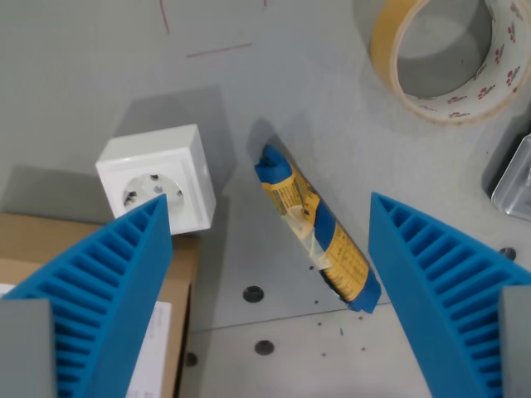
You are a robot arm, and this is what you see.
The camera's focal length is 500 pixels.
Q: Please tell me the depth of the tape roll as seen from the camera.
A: About 338 millimeters.
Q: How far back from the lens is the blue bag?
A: About 357 millimeters.
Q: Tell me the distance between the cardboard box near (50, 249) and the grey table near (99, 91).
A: About 114 millimeters.
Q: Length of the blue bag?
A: About 152 millimeters.
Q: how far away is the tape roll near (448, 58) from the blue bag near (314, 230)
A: About 147 millimeters.
